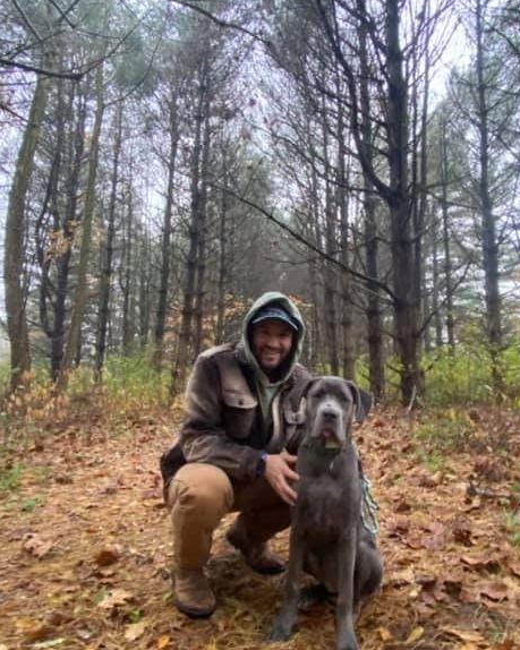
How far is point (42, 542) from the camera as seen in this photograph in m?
4.41

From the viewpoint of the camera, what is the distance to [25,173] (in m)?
12.1

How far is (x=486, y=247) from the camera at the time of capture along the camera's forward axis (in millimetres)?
16607

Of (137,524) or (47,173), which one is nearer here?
(137,524)

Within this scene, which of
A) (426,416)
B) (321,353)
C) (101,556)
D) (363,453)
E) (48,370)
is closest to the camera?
(101,556)

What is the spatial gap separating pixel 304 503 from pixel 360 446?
450cm

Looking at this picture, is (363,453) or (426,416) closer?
(363,453)

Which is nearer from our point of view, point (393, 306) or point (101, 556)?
point (101, 556)

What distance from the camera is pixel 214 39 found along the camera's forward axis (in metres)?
15.3

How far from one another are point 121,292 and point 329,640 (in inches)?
1075

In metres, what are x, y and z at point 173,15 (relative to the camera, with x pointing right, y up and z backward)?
(-0.80, 2.92, -5.61)

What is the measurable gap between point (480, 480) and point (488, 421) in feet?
6.47

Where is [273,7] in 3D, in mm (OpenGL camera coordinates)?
(232, 5085, -9412)

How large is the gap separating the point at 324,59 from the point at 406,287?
12.1 ft

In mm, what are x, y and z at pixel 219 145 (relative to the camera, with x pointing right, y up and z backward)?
(-1095, 4946, -16288)

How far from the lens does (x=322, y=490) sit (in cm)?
290

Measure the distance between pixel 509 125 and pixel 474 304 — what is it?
7760mm

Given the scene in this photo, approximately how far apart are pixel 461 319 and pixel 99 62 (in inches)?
661

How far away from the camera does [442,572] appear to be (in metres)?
3.36

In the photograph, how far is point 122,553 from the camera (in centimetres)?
414

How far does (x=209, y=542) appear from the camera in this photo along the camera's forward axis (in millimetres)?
3187

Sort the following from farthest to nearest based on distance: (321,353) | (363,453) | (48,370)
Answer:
1. (321,353)
2. (48,370)
3. (363,453)

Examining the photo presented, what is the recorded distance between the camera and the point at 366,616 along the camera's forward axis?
9.86 ft
